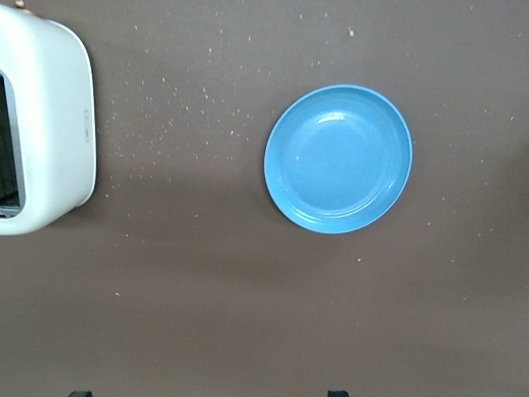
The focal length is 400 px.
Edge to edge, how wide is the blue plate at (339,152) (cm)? about 19.6 centimetres
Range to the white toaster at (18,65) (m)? about 0.359 metres
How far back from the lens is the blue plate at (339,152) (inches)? about 21.3 inches
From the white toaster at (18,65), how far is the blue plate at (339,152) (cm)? about 38.7 centimetres
